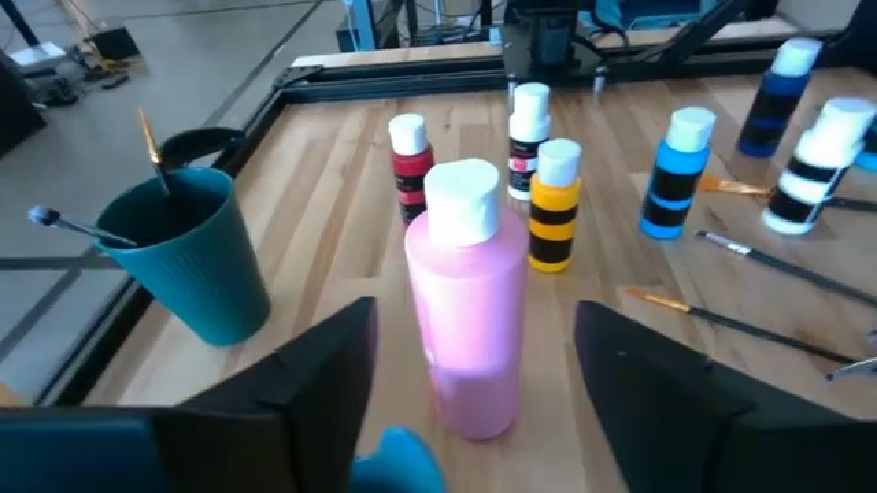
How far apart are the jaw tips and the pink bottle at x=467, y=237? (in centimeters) 5.5 cm
